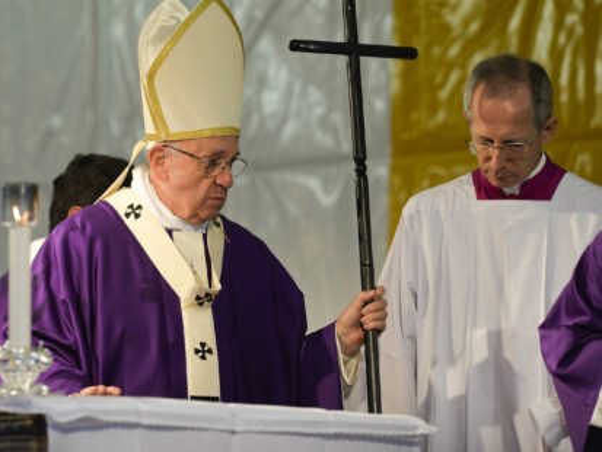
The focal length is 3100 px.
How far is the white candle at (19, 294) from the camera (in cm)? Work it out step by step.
Edge pixels: (19, 225), (19, 347)
Real size ≈ 21.5 cm
Apparent size = 347 − 225 = 122 px
Distance = focal length × real size ÷ apparent size = 3100 × 21.5 ÷ 122 = 546.3 cm
